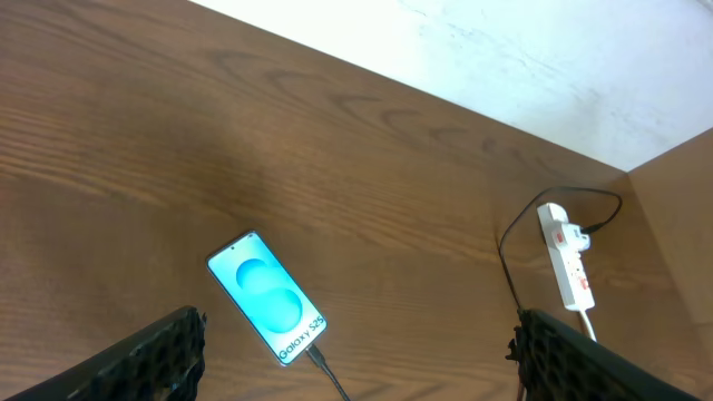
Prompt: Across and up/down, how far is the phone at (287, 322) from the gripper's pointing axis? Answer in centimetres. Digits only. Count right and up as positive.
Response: (-8.0, -22.8)

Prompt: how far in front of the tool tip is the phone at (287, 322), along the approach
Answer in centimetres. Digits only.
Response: 23.3

